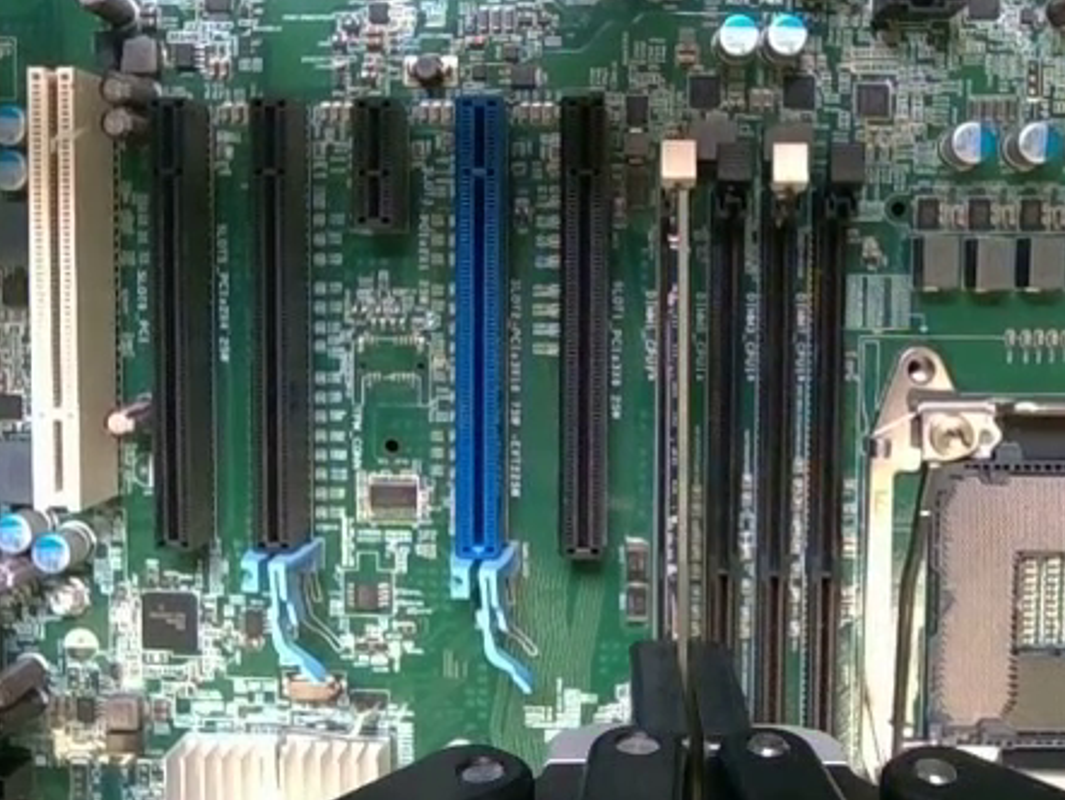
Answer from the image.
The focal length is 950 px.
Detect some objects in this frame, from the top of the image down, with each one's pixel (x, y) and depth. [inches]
1. cylindrical capacitor: [736, 39], 7.2 in
2. black expansion slot: [278, 128], 7.3 in
3. black expansion slot: [586, 196], 7.4 in
4. black expansion slot: [181, 256], 7.5 in
5. white expansion slot: [73, 379], 7.2 in
6. cylindrical capacitor: [63, 548], 7.5 in

